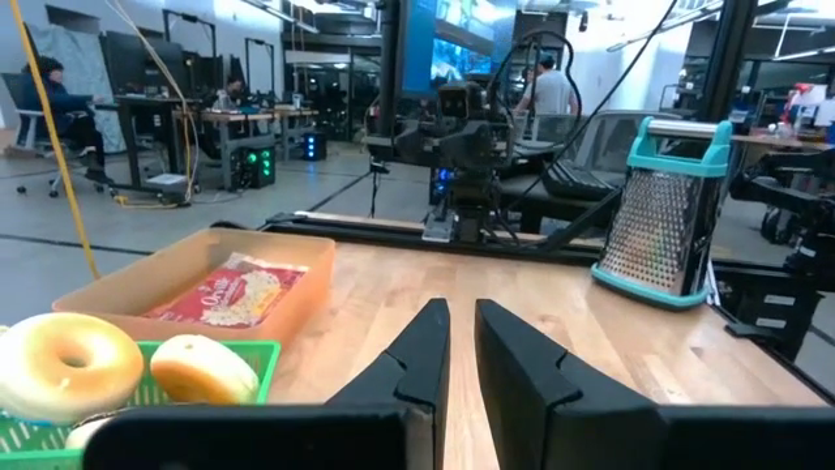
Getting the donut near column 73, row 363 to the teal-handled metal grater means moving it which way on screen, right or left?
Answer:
right
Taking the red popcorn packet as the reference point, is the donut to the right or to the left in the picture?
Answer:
left
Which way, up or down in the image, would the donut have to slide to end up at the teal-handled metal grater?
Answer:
up
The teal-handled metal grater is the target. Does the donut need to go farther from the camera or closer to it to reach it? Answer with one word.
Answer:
farther
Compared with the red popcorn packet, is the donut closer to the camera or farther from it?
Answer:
closer
